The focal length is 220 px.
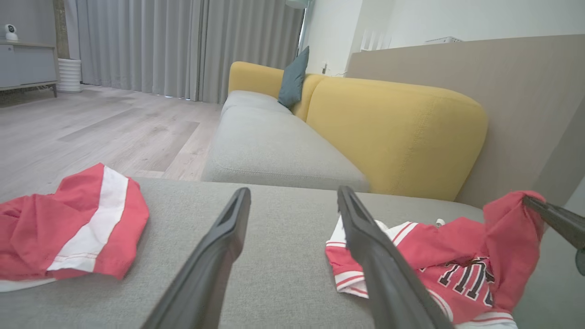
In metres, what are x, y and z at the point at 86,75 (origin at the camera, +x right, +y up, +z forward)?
(-2.893, 1.388, 2.996)

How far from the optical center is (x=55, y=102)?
2.00m

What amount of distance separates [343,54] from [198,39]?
232.0 centimetres

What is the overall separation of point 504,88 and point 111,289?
43.30 inches

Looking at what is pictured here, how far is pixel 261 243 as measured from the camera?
0.32 meters

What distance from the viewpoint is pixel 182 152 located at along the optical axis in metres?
1.52

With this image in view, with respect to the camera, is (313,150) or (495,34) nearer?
(313,150)

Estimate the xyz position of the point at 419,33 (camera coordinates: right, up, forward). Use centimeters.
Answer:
(83.9, 93.5, 143.9)

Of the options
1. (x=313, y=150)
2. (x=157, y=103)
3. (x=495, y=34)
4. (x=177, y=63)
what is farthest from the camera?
(x=177, y=63)

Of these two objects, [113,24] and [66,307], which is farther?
[113,24]

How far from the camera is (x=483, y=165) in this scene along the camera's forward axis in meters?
0.76

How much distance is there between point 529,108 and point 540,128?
0.239 ft

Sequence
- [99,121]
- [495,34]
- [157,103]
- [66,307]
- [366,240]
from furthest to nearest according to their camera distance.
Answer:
[157,103] → [99,121] → [495,34] → [66,307] → [366,240]

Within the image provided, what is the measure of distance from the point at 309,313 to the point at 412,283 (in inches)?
8.72

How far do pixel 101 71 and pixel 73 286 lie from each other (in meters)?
4.05

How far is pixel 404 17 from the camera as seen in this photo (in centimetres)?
159.8

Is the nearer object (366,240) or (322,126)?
(366,240)

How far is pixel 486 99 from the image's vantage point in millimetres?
773

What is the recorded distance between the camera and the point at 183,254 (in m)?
0.28

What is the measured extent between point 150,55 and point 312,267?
12.788 feet

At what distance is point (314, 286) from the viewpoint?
27.1 cm

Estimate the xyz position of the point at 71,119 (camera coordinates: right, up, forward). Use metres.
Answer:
(-1.739, 0.431, 1.674)

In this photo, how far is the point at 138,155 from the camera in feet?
4.41
